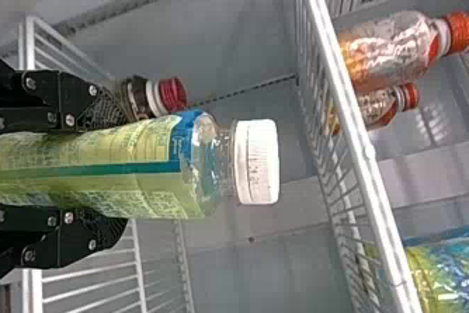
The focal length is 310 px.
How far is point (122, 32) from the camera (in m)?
0.383
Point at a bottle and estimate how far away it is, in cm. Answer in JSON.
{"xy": [152, 169], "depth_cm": 13.5}
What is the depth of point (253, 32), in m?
0.428
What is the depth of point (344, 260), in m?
0.500
